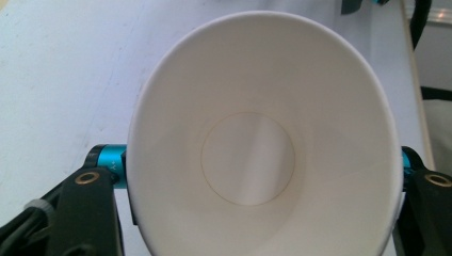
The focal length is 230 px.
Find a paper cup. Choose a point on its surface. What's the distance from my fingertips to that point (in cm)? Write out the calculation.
Where the fingertips would meet: at (247, 141), depth ~ 11.2 cm
Paper cup: at (261, 148), depth ~ 12.7 cm
Forward = object depth - fingertip depth = 12.7 - 11.2 = 1.5 cm
Right of the fingertips ~ 0.9 cm
Down from the fingertips ~ 0.5 cm
Distance = sqrt(forward**2 + right**2 + down**2) = sqrt(1.5**2 + 0.9**2 + 0.5**2) = 1.8 cm
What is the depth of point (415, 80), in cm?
22.2
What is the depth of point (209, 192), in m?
0.114
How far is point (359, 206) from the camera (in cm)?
7.6
